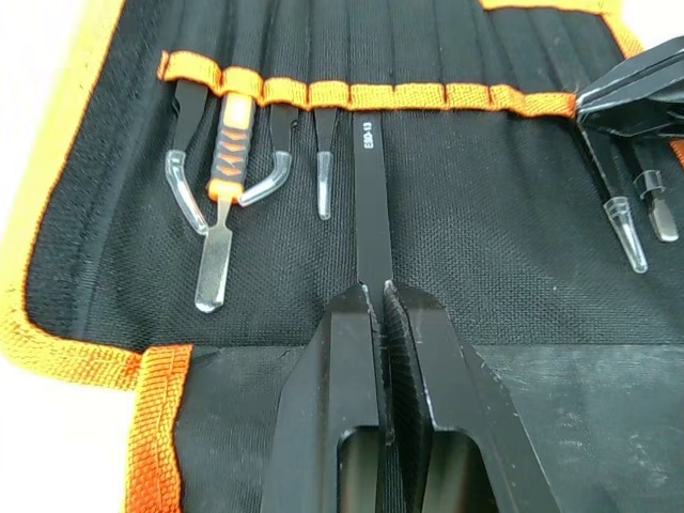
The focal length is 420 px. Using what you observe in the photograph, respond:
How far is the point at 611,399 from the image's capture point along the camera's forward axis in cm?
10.4

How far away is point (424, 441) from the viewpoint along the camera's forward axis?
5.8 centimetres

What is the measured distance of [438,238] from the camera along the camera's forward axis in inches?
4.71

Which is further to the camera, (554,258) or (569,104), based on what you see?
(569,104)

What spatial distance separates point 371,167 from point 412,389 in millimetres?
80

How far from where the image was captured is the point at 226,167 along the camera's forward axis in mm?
133

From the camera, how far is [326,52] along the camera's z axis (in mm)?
163

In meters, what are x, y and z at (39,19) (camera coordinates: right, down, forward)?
(-0.124, -0.097, 0.171)

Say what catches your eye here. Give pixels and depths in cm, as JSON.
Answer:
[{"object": "tweezer", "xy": [370, 203], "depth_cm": 11.9}, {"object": "roll", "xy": [492, 214], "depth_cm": 12.5}]

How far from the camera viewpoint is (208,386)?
0.10 metres

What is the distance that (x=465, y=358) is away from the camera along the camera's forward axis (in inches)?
2.61

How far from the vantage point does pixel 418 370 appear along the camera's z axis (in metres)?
0.07

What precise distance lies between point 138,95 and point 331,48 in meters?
0.07

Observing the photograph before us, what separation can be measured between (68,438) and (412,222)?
0.10 metres

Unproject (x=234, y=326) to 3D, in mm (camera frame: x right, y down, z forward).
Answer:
(-29, 19, 113)

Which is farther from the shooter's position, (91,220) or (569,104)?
(569,104)

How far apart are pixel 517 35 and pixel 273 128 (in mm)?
118
